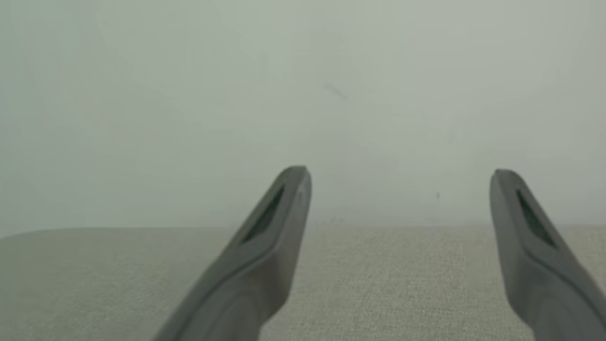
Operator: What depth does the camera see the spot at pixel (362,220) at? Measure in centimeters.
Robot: It's roughly 75.3 centimeters from the lens.
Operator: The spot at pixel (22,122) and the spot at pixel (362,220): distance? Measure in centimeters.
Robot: 65.5 centimeters
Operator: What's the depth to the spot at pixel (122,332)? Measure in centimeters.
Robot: 36.9 centimeters from the camera.
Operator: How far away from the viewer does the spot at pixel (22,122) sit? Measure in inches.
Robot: The camera is 37.3 inches from the spot at pixel (22,122).
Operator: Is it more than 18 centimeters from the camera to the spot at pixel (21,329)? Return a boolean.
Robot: True
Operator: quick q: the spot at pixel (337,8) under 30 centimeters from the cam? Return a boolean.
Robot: False
